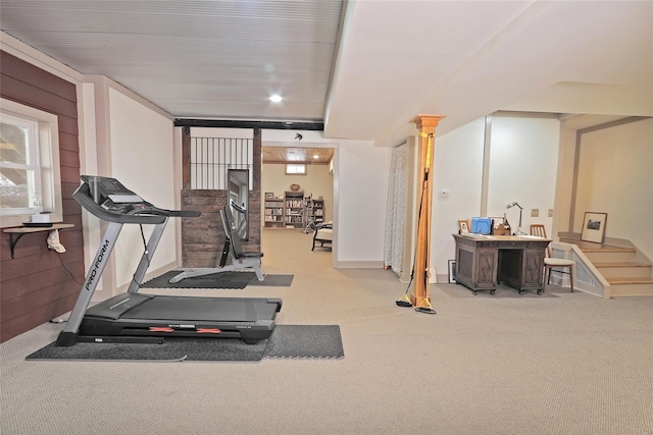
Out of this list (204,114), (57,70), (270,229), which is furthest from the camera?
(270,229)

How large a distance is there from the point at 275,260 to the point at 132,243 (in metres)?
2.78

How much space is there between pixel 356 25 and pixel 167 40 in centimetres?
185

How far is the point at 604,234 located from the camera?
16.2 ft

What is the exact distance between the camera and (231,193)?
5.44 meters

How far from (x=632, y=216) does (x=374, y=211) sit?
393cm

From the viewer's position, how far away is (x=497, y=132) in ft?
15.4

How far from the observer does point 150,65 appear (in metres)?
3.15

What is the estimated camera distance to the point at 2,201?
2561 mm

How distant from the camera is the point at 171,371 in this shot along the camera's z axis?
2.19 meters

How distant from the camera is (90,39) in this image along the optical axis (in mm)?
2617

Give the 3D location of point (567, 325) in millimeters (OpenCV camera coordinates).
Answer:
(2526, 1132, 3084)

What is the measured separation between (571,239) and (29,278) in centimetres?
766

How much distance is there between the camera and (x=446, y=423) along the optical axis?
5.65ft

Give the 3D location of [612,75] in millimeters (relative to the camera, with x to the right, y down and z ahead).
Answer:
(2482, -1230, 2555)

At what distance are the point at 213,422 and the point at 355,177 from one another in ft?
14.5

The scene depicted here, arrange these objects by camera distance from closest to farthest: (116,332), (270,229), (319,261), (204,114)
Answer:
(116,332), (204,114), (319,261), (270,229)

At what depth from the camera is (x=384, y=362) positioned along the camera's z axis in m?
2.35

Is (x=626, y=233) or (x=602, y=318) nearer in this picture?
(x=602, y=318)

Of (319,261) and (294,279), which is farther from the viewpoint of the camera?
(319,261)

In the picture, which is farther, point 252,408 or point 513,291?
point 513,291

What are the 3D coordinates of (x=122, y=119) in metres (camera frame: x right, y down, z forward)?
(-2.62, -1.26, 3.79)

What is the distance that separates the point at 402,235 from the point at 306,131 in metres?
2.57
